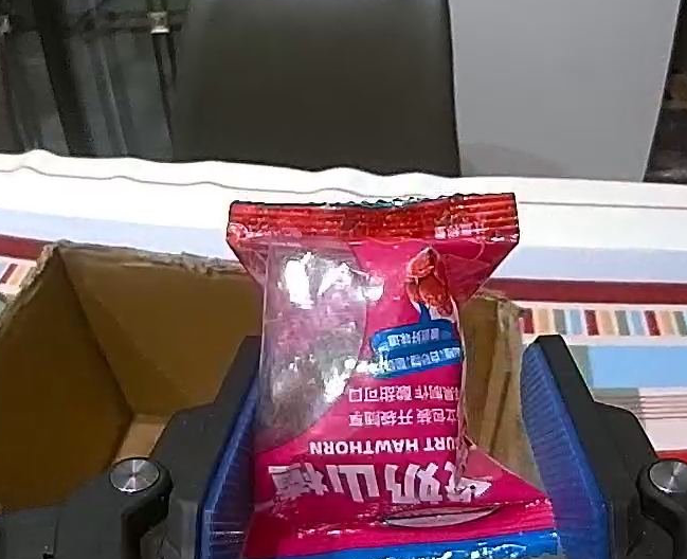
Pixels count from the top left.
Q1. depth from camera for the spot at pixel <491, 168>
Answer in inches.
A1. approximately 56.4 in

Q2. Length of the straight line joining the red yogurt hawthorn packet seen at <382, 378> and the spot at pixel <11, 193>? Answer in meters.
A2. approximately 0.638 m

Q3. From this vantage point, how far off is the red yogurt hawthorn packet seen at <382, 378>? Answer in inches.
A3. approximately 3.9 in

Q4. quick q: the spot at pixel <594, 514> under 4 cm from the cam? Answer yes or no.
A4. no

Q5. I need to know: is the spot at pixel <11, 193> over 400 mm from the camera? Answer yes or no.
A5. yes

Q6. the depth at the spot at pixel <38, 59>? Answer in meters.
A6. approximately 1.610 m

